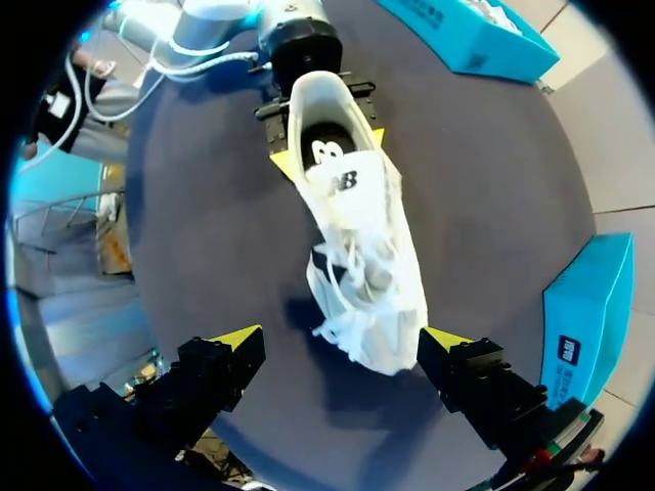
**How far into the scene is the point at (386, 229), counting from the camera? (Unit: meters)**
about 0.144 meters

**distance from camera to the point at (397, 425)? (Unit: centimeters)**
about 24.3 centimeters

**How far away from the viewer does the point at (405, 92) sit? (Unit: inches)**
about 9.5 inches

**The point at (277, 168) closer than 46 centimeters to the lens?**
yes

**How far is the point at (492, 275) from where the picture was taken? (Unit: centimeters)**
about 24.2 centimeters

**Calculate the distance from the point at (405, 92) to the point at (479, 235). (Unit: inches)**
about 9.0 inches

